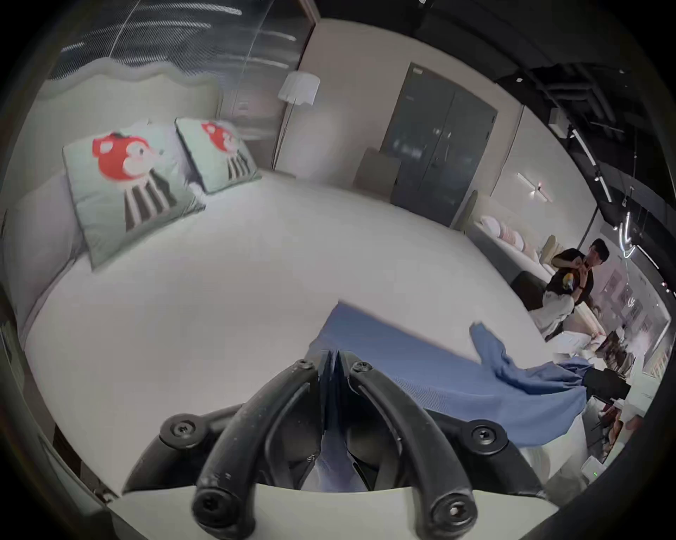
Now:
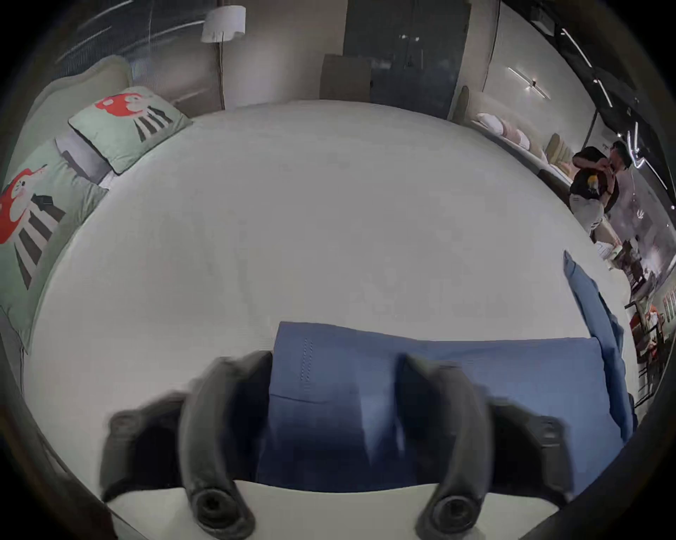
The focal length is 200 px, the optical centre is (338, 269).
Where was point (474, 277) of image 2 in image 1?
[402, 316]
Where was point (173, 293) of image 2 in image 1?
[289, 289]
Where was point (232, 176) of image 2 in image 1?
[308, 247]
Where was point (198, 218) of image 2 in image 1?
[296, 263]
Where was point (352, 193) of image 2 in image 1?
[362, 274]
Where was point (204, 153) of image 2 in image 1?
[285, 220]
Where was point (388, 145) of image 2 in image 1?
[387, 250]
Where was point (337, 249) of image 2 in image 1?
[352, 293]
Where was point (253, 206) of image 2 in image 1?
[321, 268]
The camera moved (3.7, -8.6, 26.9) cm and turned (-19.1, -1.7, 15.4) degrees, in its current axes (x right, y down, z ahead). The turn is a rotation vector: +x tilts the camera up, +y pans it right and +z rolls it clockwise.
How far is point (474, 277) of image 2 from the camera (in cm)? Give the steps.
Match in image 1: (402, 316)
Lens distortion: too large to triangulate
Depth ~ 14.8 cm
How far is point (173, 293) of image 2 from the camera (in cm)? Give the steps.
Match in image 1: (289, 289)
Lens distortion: too large to triangulate
Depth ~ 11.9 cm
